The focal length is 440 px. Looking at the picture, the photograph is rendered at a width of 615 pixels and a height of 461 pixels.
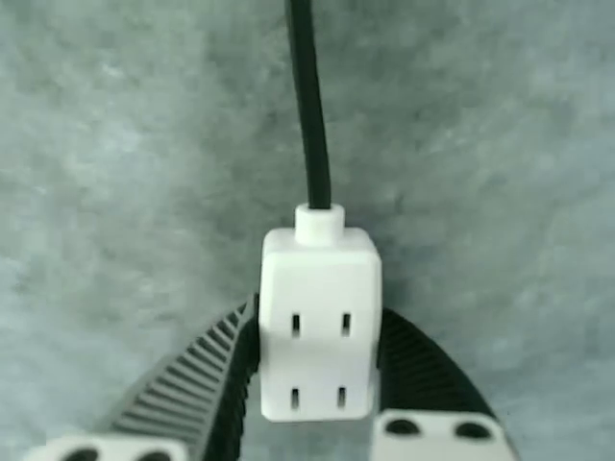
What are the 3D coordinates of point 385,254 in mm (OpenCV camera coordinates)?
(22, 7, 109)

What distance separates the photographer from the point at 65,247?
0.357 ft

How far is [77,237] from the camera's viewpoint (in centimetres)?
10.8

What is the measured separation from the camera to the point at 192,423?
77 mm

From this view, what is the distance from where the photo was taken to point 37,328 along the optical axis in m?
0.117

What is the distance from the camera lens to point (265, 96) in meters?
0.095

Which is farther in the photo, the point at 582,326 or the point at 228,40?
the point at 582,326

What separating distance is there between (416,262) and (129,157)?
0.242 feet

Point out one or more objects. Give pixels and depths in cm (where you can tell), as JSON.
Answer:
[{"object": "black cord", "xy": [309, 107]}, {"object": "white outlet socket", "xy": [317, 336], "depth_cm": 9.7}]

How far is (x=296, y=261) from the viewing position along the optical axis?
92mm

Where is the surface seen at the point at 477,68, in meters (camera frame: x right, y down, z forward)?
(0.038, -0.034, 0.093)

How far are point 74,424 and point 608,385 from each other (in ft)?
0.511

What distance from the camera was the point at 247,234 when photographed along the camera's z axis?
10.8cm

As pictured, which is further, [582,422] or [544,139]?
[582,422]

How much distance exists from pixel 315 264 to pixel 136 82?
55 mm

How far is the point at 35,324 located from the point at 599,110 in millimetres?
147

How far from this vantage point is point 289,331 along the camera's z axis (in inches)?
3.82
